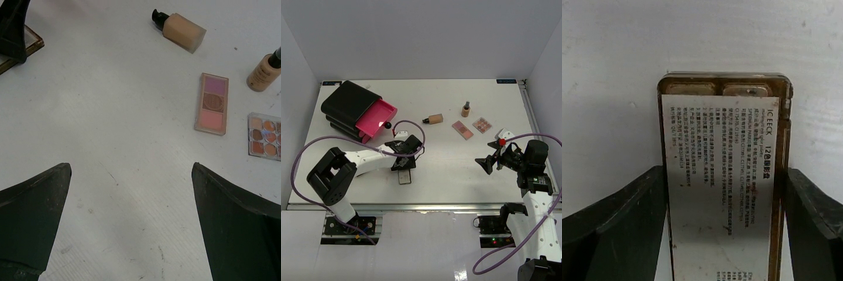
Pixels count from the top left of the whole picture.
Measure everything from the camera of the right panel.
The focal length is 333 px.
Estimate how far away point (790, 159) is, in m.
0.150
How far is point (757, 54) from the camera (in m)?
0.133
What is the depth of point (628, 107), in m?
0.141
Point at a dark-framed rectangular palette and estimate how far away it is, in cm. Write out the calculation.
Pixel: (723, 203)
Opposite edges: (666, 198), (783, 201)
Size in pixels = sqrt((783 - 666)^2 + (201 - 198)^2) = 117 px
True size: about 4.9 cm
Distance = focal length * true size / size in pixels = 333 * 4.9 / 117 = 13.9 cm
